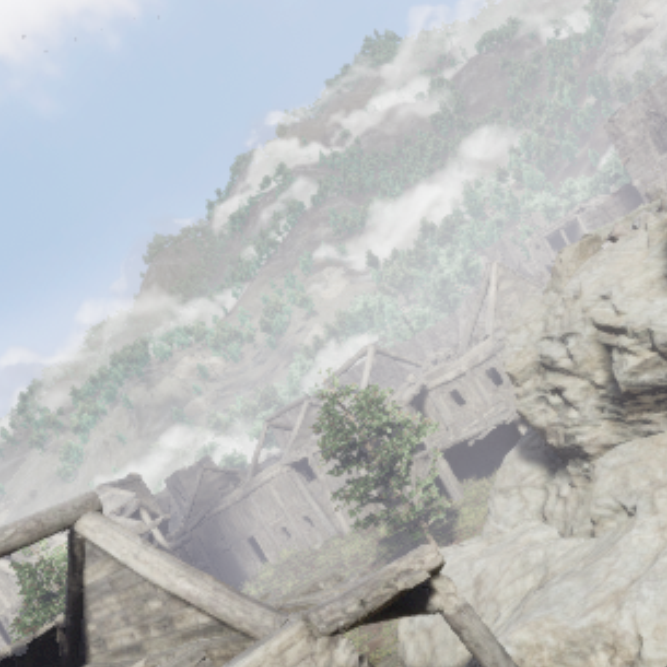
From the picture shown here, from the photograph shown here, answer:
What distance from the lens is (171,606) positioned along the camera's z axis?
9751 mm

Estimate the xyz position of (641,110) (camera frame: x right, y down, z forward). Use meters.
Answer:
(21.04, -14.49, 50.70)

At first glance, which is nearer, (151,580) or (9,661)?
(151,580)

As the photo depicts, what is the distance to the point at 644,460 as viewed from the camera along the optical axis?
46.4 feet

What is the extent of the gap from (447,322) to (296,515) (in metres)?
25.8

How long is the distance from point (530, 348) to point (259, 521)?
3266cm

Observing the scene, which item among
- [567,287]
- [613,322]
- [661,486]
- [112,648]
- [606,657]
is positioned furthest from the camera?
[567,287]

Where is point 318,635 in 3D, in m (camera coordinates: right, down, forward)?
(-0.18, 3.55, 7.69)

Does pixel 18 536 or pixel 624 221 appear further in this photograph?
pixel 624 221

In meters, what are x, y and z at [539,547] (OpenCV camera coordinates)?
(4.67, 4.91, 15.10)

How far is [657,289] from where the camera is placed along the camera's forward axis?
45.5ft

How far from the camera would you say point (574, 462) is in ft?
53.4

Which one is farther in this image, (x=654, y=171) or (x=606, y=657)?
(x=654, y=171)

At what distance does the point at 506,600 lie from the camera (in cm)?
1476

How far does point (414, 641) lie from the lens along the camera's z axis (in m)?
16.9

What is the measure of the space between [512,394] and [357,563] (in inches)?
442

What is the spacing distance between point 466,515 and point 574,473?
13505 millimetres

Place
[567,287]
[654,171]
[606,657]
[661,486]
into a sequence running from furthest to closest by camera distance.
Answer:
[654,171], [567,287], [661,486], [606,657]

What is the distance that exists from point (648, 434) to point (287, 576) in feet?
94.6

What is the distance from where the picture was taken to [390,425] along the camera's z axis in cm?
2537

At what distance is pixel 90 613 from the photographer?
12027 mm

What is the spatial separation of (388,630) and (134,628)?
1220 centimetres

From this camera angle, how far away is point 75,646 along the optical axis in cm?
1285
